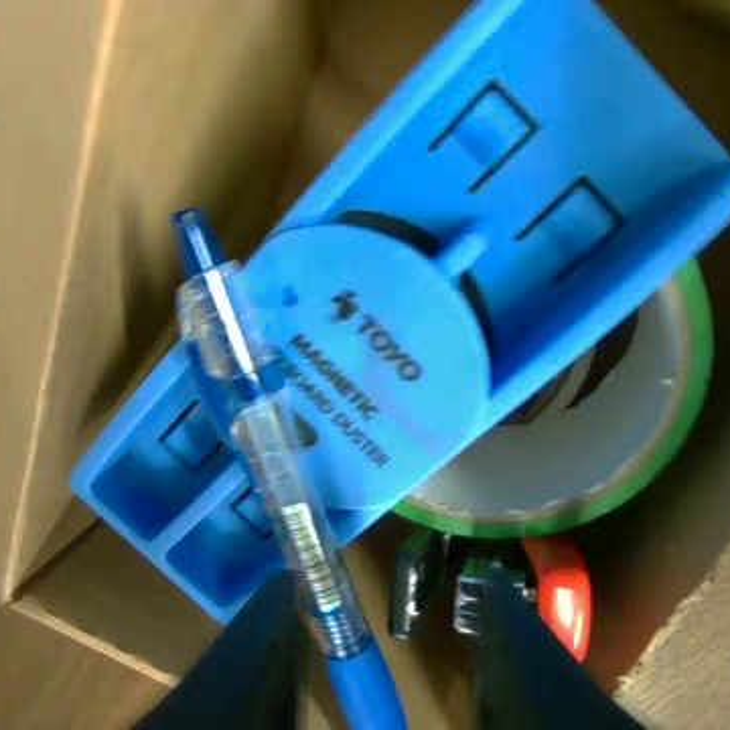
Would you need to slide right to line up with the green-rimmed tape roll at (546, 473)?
Yes.
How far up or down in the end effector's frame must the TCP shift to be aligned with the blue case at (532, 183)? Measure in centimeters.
5.0 up
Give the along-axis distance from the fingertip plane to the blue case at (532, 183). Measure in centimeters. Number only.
4.6
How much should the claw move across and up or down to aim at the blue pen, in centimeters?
2.5 left, 1.8 up
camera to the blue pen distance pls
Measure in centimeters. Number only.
11.3
